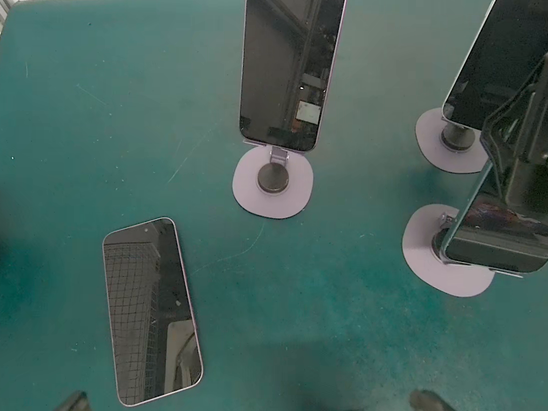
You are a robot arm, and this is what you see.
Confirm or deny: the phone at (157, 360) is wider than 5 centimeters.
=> Yes.
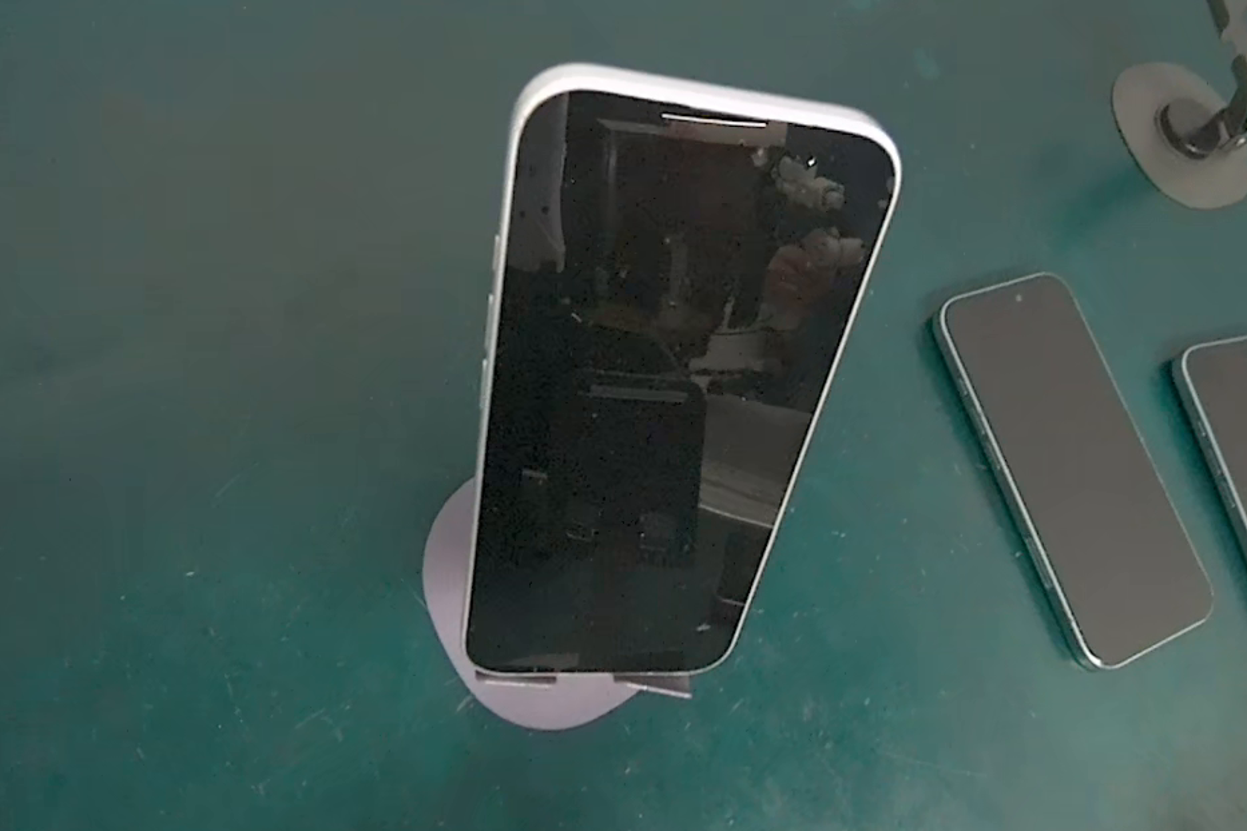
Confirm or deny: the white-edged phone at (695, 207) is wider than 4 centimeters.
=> Yes.
